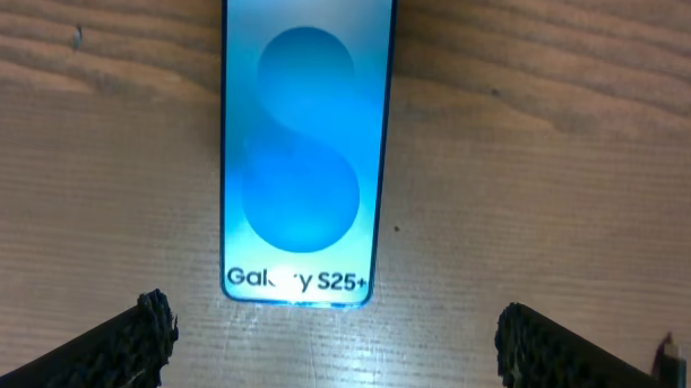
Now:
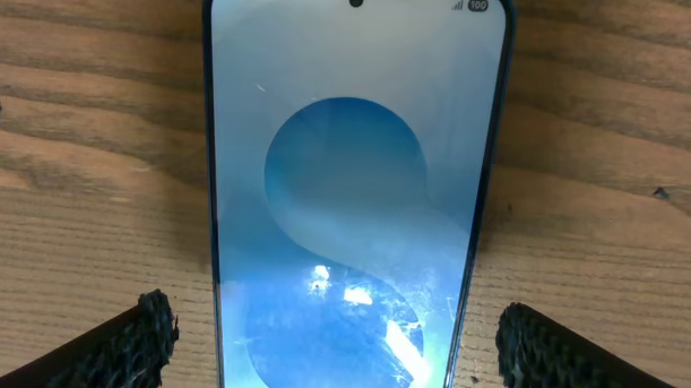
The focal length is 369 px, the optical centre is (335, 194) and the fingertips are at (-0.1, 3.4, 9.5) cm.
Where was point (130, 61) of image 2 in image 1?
[172, 8]
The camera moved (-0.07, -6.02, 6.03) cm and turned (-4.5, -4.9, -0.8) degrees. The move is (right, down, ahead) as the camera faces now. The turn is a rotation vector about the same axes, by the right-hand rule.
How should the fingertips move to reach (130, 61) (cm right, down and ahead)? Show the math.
In image 1: (172, 8)
Lens distortion: small
Corrected for the turn = (172, 8) rotated by (4.5, 4.9, 0.8) degrees = (205, -25)
Parallax in y = -25 − 61 = -86 px
Pixels from centre = -25 − 194 = -219 px
Depth = (focal length × move down − pixels from centre × move ahead) ÷ parallax = (369 × (-6.02) − (-219) × 6.03) ÷ (-86) = (-2221.38 − (-1320.57)) ÷ (-86) = -900.81 ÷ (-86) = 10.5 cm
Right of the camera = (x − centre x) × depth ÷ focal length = (130 − 335) × 10.5 ÷ 369 = -5.8 cm
Down from the camera = (y − centre y) × depth ÷ focal length = (61 − 194) × 10.5 ÷ 369 = -3.8 cm
From the fingertips = (right, down, depth) − fingertips = (-5.8, -3.8, 10.5) − (-0.1, 3.4, 9.5) = (-5.7, -7.2, 1.0) cm
Between the fingers? no
